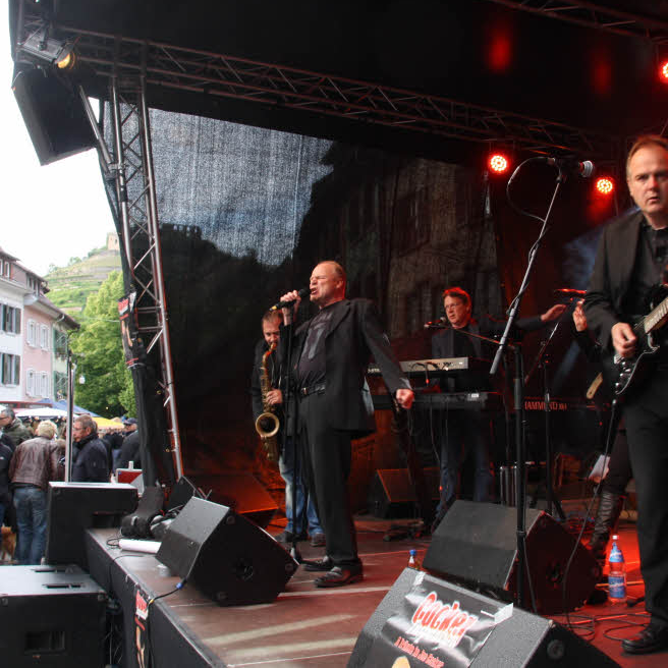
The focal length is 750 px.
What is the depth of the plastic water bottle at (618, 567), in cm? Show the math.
Edge pixels: (614, 534), (619, 601)
True size ≈ 32.6 cm
Size in the image = √((619 − 614)² + (601 − 534)²) = 67 px
Depth = focal length × true size ÷ size in the image = 750 × 32.6 ÷ 67 = 364.9 cm
